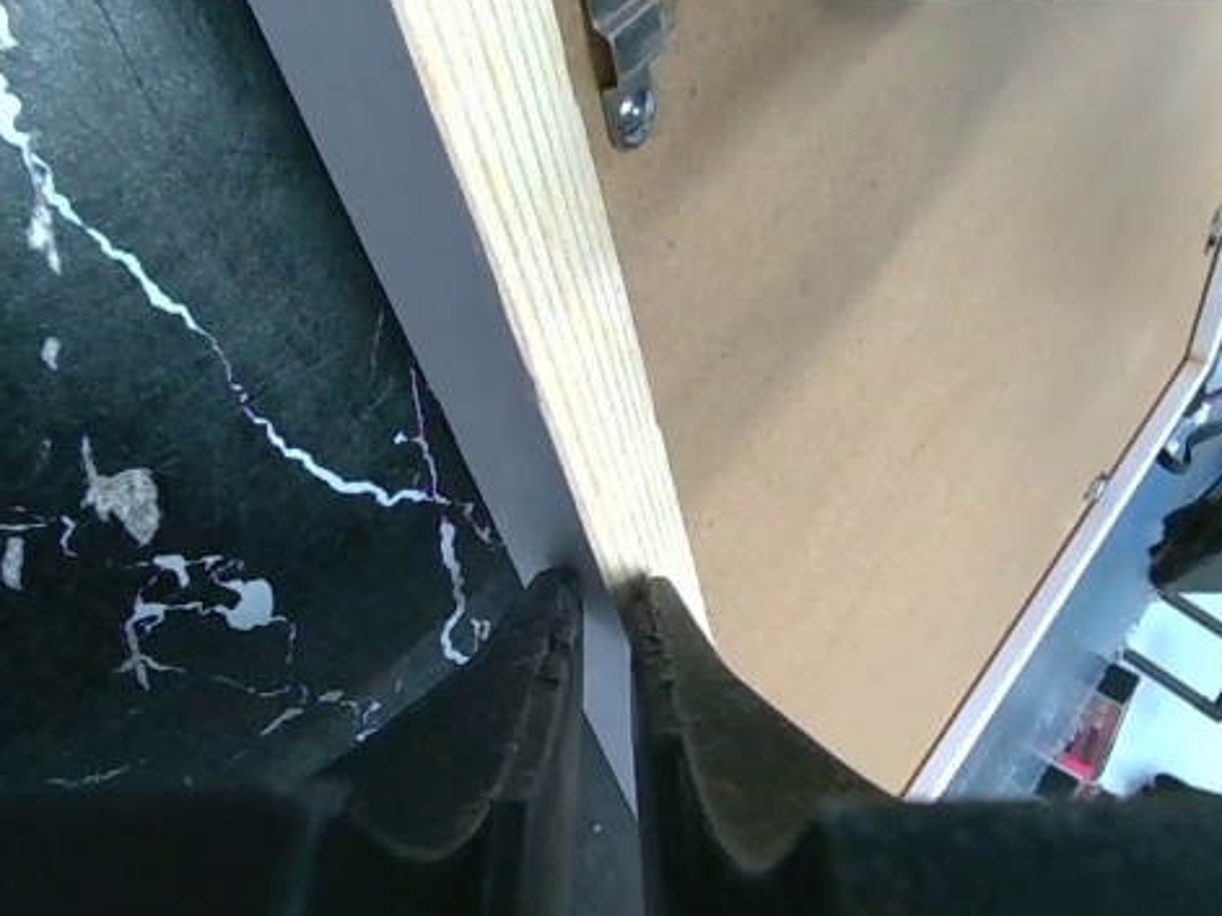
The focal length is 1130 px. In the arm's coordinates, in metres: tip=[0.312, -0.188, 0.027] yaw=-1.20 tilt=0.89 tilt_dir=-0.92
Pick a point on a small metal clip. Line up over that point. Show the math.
Small metal clip: pixel (618, 3)
Spot straight below the gripper: (536, 549)
Error right in the picture ~ 0.007 m
Error up in the picture ~ 0.073 m
Picture right, in the arm's axes = (cos(yaw), sin(yaw)) = (cos(-1.20), sin(-1.20)) = (0.362, -0.932)
Picture up, in the arm's axes = (-sin(yaw), cos(yaw)) = (0.932, 0.362)
Move = error right * picture right + error up * picture up = 0.007 * (0.362, -0.932) + 0.073 * (0.932, 0.362) = (0.071, 0.020) m
New position = tip + move = (0.312, -0.188) + (0.071, 0.020) = (0.383, -0.168) m
Length of the move = sqrt(0.071**2 + 0.020**2) = 0.074 m
Lined up before the move (within 0.02 m)? 0.074 >= 0.02, so no
